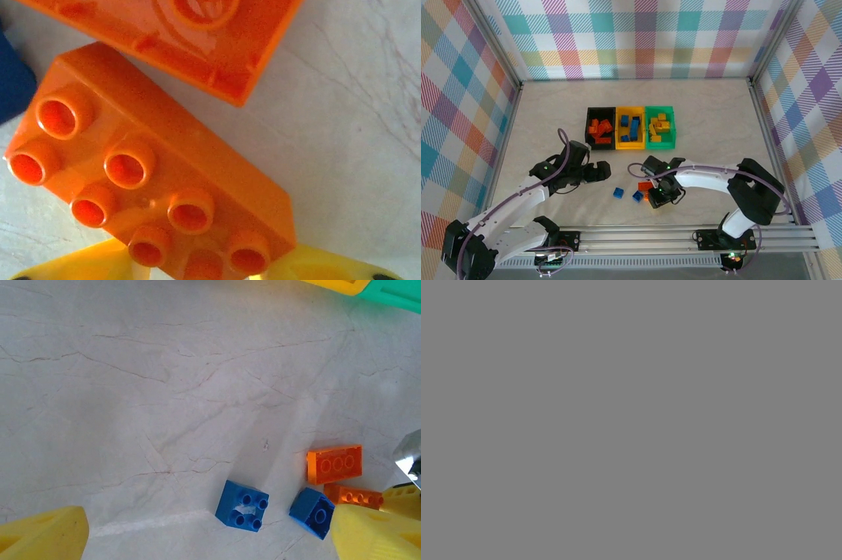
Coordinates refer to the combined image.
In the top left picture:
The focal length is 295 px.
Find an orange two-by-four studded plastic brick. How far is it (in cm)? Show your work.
Pixel: (160, 185)
Endpoints: (37, 91), (259, 273)
Apparent size = √((259 − 37)² + (273 − 91)²) = 287 px
Physical size ≈ 6.0 cm
Depth = focal length × physical size / apparent size = 295 × 6.0 / 287 = 6.2 cm
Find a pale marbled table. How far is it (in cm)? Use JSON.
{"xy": [377, 141], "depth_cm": 6.9}
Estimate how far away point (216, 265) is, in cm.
6.7
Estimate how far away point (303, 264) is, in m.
0.069
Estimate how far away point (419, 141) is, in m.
0.067
